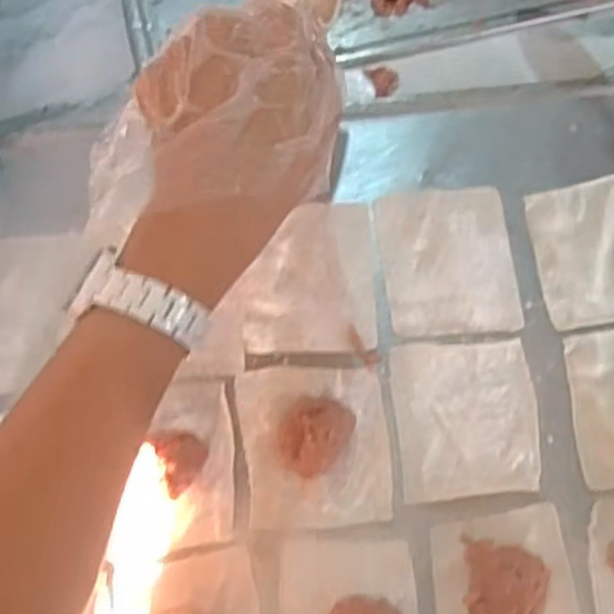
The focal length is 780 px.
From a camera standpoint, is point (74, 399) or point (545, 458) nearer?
point (74, 399)

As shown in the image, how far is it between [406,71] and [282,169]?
0.195 metres

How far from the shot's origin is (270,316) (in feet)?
1.384

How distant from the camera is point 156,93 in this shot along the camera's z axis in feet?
1.077

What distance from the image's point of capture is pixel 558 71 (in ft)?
1.516

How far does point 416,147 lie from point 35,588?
29.9 cm

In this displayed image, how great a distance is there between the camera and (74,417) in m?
0.288

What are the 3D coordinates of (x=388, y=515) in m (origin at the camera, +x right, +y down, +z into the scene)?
(0.041, 0.102, 0.384)

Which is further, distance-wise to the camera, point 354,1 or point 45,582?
point 354,1

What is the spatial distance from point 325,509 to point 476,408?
0.092m

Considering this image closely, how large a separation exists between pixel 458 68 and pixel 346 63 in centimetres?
6.8

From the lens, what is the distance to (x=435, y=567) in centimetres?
37.5

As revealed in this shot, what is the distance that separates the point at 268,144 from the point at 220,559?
0.203m

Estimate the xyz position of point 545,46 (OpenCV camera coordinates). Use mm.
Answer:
(148, -161, 469)

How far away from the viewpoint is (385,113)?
45.4 centimetres

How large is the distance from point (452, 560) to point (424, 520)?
2.3cm

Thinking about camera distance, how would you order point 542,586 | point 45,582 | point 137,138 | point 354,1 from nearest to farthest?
point 45,582, point 137,138, point 542,586, point 354,1

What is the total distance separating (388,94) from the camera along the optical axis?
45.8cm

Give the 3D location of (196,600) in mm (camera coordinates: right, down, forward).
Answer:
(-50, 137, 378)

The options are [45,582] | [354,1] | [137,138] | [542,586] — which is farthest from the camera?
[354,1]

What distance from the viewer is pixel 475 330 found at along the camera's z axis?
16.25 inches

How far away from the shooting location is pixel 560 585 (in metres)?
0.367

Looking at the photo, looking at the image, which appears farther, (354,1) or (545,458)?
(354,1)
